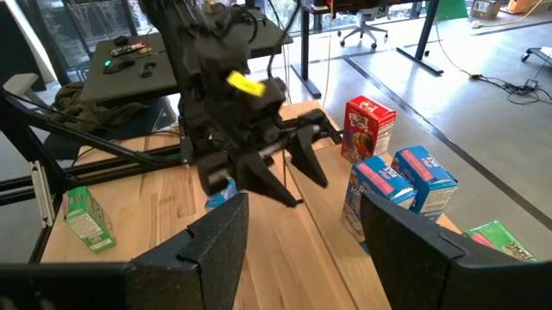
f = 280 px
Query: how far away is the red box at (x=371, y=117) from the camera in this shot
Roughly is fine.
Result: It's roughly 45 centimetres from the lens.
Query: I want to know the distance between the gripper fingertips and the blue cereal box at (x=415, y=164). Roughly is fine.
Result: roughly 29 centimetres
Query: Is the red box at (x=371, y=117) rightward of where the gripper currently is? Answer yes or no.
Result: Yes.
